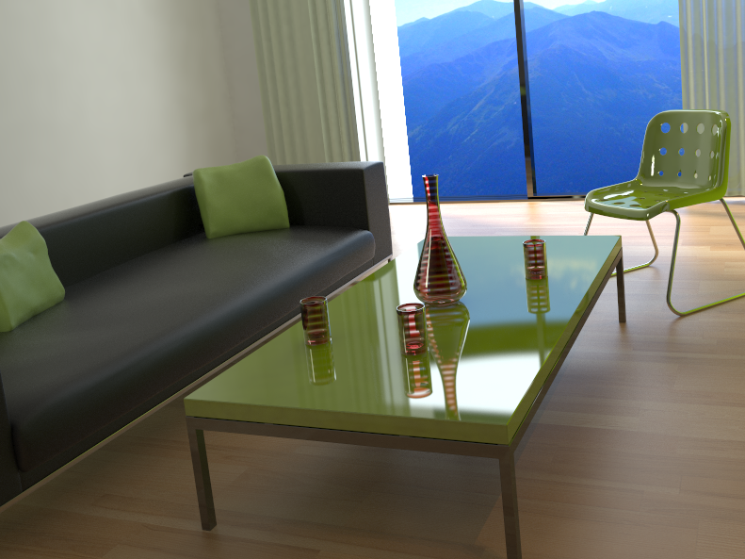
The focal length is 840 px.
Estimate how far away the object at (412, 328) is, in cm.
218.4
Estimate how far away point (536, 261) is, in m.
2.733
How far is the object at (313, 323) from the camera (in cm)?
233.4
